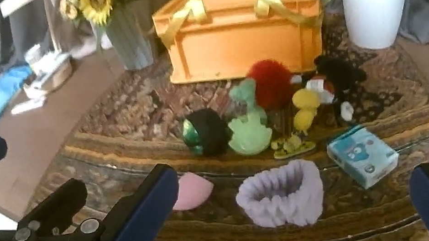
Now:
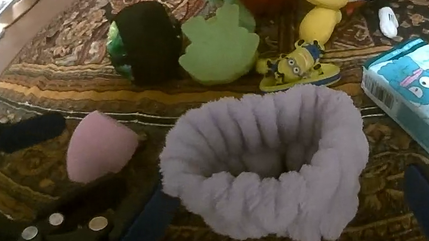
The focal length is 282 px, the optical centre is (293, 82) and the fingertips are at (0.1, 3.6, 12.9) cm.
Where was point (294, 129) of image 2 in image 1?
[293, 180]
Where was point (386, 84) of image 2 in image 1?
[337, 153]
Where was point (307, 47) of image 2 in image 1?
[298, 135]
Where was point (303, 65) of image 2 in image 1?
[296, 145]
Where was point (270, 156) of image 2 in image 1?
[282, 190]
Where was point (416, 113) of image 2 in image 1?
[351, 166]
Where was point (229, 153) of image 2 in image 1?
[265, 191]
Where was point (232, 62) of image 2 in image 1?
[258, 144]
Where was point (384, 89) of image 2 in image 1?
[336, 155]
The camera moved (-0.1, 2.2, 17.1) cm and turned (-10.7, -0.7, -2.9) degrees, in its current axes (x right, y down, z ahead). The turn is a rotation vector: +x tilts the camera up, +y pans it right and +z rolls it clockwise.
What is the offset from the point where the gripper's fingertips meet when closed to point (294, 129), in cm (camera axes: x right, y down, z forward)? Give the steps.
Match in image 1: (293, 180)
Lens distortion: small
Corrected for the turn = (293, 180) rotated by (10.7, 0.7, 2.9) degrees = (293, 124)
Parallax in y = 124 − 129 = -5 px, too small to triangulate
Estimated depth ≈ 11.3 cm
Right of the camera = (x − centre x) × depth / focal length = (294 − 293) × 11.3 / 282 = 0.0 cm
Down from the camera = (y − centre y) × depth / focal length = (129 − 82) × 11.3 / 282 = 1.9 cm
From the fingertips = (right, down, depth) − fingertips = (0.0, 1.9, 11.3) − (0.1, 3.6, 12.9) = (-0.1, -1.7, -1.6) cm
Would closing now pinch that exact spot? no
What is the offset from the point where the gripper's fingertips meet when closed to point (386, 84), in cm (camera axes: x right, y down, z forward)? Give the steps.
Match in image 1: (337, 153)
Lens distortion: small
Corrected for the turn = (337, 153) rotated by (10.7, 0.7, 2.9) degrees = (337, 101)
Parallax in x = 337 − 386 = -49 px
Pixels from centre = 337 − 293 = 44 px
Depth = (focal length × move right − pixels from centre × move ahead) / parallax = (282 × (-0.1) − 44 × 17.1) / (-49) = (-28.2 − 752.4) / (-49) = -780.6 / (-49) = 15.9 cm
Right of the camera ≈ 5.4 cm
Down from the camera ≈ 0.1 cm
From the fingertips = (right, down, depth) − fingertips = (5.4, 0.1, 15.9) − (0.1, 3.6, 12.9) = (5.3, -3.5, 3.0) cm
Would closing now pinch that exact spot? no
